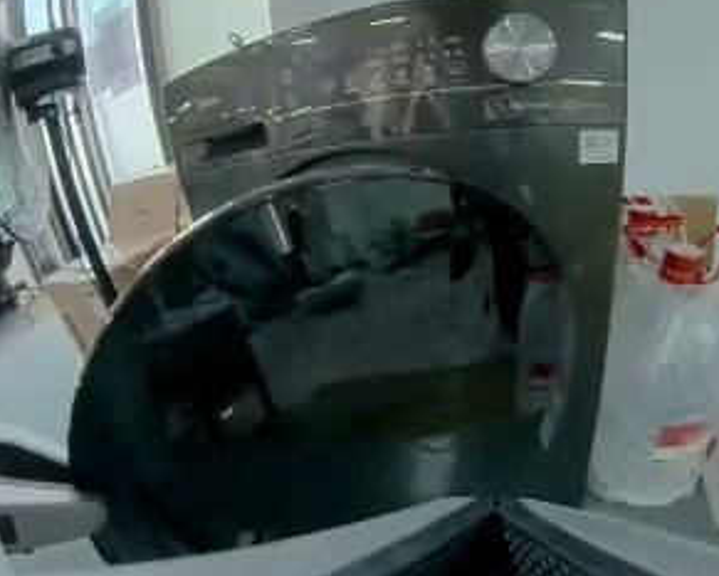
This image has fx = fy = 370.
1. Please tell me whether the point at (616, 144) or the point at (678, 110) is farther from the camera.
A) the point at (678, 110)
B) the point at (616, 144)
A
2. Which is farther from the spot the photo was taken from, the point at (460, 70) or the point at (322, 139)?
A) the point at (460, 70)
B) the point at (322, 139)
B
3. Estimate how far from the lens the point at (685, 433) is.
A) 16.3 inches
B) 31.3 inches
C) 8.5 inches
A
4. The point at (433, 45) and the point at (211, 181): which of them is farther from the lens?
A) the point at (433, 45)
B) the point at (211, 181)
B
